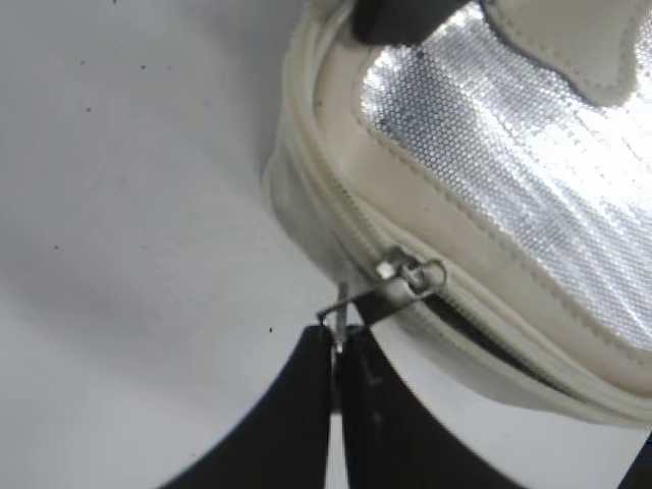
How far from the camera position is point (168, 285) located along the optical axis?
9.21 inches

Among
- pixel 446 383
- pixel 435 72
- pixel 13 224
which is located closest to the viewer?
pixel 435 72

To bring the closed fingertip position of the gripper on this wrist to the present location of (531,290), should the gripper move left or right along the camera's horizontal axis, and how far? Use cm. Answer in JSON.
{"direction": "right", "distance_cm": 4.4}

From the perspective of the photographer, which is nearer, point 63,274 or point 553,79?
point 553,79

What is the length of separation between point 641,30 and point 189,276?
7.63 inches

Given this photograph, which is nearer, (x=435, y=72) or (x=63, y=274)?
(x=435, y=72)

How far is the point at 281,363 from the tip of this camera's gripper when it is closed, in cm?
13.0

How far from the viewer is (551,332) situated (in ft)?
0.377

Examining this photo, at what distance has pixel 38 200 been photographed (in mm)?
224

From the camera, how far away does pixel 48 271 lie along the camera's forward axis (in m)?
0.225

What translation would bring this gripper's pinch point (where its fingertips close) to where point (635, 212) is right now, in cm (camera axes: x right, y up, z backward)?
(7.1, 3.9, -0.1)

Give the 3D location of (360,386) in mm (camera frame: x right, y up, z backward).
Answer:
(6, -28, -89)

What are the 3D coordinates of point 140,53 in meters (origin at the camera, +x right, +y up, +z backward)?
(-0.085, 0.080, -0.231)

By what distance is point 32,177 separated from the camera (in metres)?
0.224

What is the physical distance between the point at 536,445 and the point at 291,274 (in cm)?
16.0

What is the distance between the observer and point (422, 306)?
0.110 m

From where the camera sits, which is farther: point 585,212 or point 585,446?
point 585,446

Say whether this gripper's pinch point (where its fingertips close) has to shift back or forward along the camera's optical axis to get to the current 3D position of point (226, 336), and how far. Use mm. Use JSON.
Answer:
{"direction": "forward", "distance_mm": 119}

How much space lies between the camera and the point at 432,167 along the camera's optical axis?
0.112m

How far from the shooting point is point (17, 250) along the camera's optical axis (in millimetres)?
223

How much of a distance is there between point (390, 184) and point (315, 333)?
0.120 ft

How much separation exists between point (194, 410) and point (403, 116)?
185 millimetres

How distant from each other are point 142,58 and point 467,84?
0.171 meters

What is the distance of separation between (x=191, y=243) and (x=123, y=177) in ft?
0.139

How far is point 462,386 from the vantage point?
26.0 centimetres

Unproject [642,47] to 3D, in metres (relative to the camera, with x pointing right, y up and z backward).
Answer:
(0.075, 0.043, -0.120)

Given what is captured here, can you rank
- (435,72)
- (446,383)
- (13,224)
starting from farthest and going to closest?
1. (446,383)
2. (13,224)
3. (435,72)
